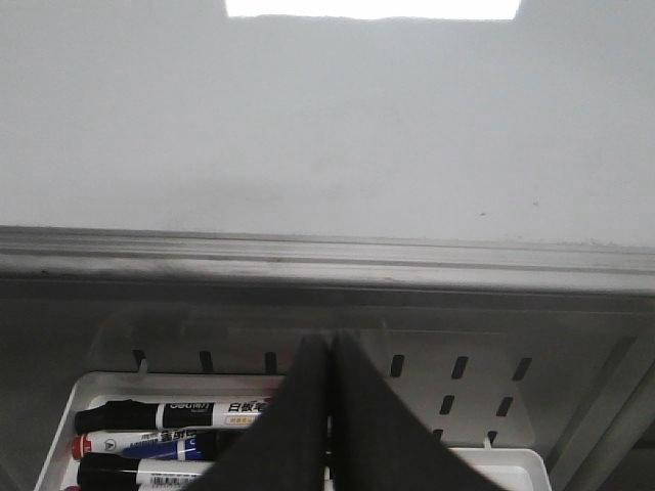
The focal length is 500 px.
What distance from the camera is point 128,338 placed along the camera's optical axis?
29.9 cm

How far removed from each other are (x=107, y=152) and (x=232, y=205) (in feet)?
0.179

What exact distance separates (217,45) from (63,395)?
0.261 metres

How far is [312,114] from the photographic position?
205 mm

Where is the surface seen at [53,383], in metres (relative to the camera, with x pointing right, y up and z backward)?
(-0.181, -0.096, -0.329)

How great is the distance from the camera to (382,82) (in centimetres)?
20.6

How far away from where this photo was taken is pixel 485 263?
0.199 meters

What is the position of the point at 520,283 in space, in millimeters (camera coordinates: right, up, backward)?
(74, -19, -198)

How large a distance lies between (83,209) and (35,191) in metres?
0.021

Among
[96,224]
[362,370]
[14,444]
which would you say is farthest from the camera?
[14,444]

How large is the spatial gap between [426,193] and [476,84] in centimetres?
5.0

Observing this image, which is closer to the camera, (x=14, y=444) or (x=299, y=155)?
(x=299, y=155)

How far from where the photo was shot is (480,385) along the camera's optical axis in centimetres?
32.8

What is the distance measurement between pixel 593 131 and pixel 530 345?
0.139 metres

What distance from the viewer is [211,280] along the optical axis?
0.199m

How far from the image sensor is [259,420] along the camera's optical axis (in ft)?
0.255

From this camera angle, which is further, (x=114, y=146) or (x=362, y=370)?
(x=114, y=146)

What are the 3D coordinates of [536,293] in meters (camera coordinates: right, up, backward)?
(0.081, -0.023, -0.200)

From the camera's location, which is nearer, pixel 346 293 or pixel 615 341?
pixel 346 293

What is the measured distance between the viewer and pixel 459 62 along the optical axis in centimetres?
20.7

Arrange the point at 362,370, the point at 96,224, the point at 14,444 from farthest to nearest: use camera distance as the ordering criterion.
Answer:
the point at 14,444 → the point at 96,224 → the point at 362,370

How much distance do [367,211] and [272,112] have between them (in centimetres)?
5.6

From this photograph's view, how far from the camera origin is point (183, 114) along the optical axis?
0.204m
